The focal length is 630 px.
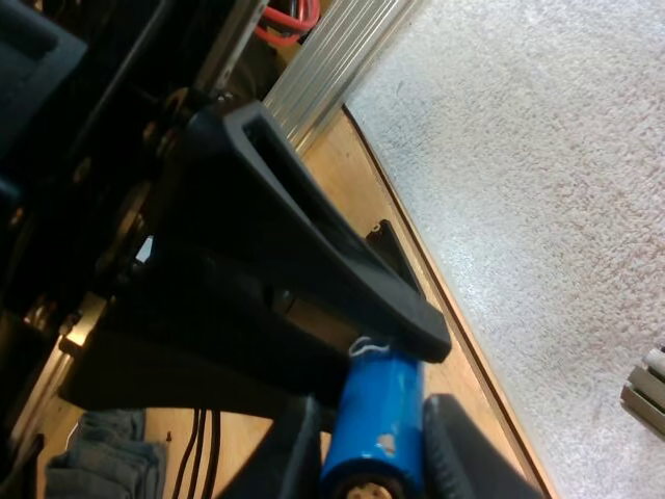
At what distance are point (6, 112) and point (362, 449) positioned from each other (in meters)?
0.088

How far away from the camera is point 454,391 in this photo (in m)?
0.379

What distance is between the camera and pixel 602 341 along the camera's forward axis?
316 millimetres

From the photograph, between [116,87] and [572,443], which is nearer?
[116,87]

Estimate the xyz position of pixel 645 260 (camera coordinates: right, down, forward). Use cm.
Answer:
(14.8, 0.1, 30.9)

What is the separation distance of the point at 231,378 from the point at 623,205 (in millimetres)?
253

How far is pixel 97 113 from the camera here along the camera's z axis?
122 millimetres

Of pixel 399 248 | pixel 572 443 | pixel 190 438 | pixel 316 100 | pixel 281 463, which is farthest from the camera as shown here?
pixel 190 438

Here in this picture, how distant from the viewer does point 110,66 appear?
0.401ft

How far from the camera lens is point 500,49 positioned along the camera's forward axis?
1.353 ft

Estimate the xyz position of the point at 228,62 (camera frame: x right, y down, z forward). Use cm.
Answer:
(-2.4, -4.3, 13.8)

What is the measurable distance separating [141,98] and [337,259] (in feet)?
0.166

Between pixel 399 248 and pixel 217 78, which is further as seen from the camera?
pixel 399 248

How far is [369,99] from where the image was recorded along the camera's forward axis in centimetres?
50.7

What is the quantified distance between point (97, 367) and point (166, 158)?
0.047 metres

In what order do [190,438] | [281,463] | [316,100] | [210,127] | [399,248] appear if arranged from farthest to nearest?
[190,438] → [316,100] → [399,248] → [210,127] → [281,463]

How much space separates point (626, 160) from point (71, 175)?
0.289 meters

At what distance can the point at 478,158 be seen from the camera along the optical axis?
40.6cm

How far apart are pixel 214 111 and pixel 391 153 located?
356 mm

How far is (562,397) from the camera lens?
12.81 inches

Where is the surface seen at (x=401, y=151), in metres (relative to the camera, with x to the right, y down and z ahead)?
(0.045, -0.079, 0.463)

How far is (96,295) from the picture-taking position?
134 millimetres
